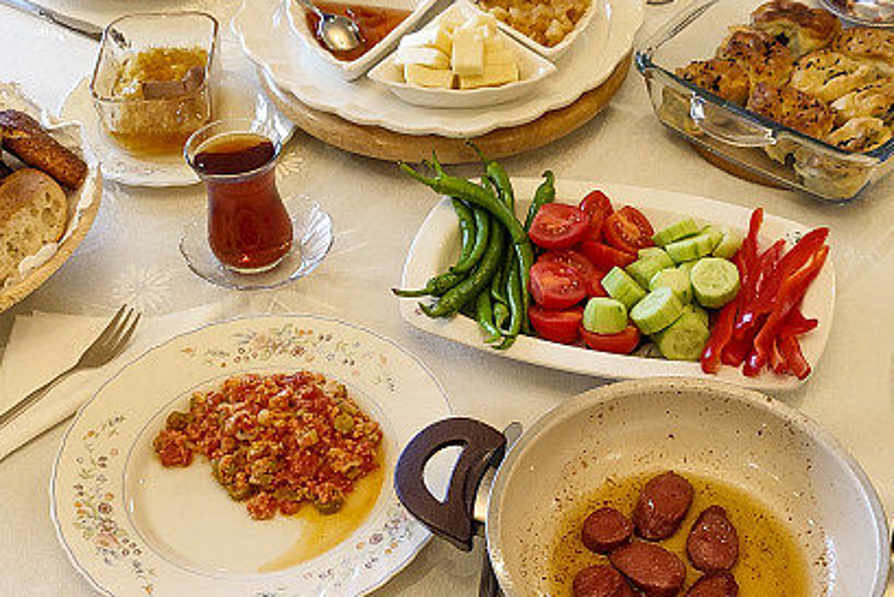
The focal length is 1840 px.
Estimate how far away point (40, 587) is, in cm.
114.5
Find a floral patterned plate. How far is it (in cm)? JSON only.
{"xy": [200, 523], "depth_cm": 117.5}
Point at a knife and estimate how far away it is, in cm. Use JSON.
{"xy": [488, 591], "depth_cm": 112.8}
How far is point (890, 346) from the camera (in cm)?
129.1
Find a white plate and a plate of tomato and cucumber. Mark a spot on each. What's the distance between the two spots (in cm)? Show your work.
White plate: at (582, 357), depth: about 124.8 cm
Plate of tomato and cucumber: at (619, 281), depth: about 129.1 cm
Gap in the image plane: about 6.1 cm
Depth gap = 129.1 - 124.8 = 4.3 cm
Distance = sqrt(gap in the image plane^2 + depth gap^2) = sqrt(6.1^2 + 4.3^2) = 7.5 cm
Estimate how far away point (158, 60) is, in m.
1.499
